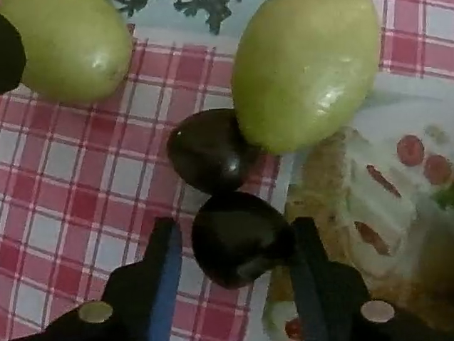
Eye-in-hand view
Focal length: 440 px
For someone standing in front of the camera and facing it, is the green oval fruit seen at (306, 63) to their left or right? left
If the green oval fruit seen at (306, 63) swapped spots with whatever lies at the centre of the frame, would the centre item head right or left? right
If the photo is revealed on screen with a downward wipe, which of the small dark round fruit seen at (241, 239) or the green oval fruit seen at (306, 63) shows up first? the green oval fruit
